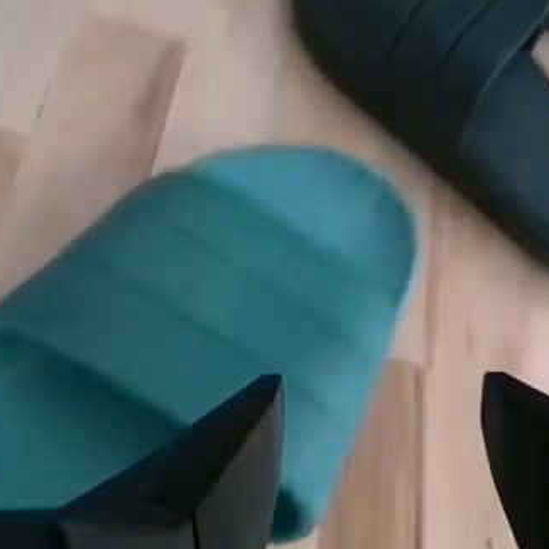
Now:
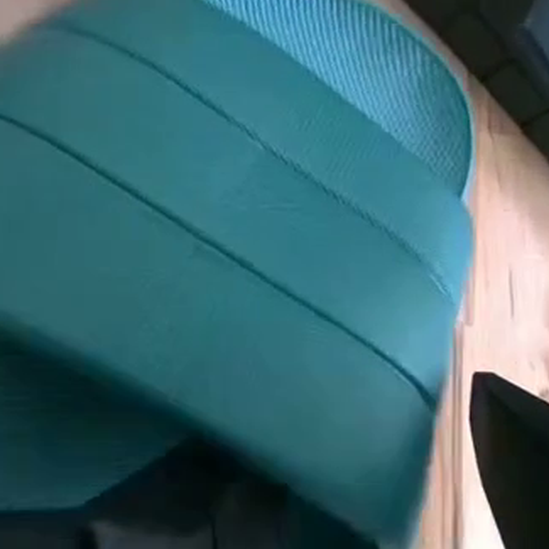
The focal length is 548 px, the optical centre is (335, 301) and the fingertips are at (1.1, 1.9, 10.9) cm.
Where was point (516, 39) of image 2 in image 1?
[461, 156]
